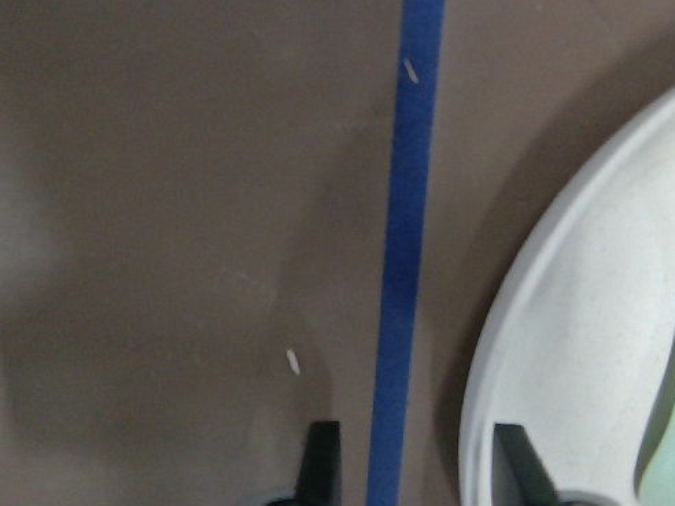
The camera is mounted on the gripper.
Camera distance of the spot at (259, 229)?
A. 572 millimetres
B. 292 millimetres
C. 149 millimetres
C
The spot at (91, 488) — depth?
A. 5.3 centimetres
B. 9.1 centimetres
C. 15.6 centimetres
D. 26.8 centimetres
C
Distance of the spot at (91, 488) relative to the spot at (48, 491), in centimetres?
0.9 centimetres
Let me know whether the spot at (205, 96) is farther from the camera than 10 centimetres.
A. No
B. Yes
B
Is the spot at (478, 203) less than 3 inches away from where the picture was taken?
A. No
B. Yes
A
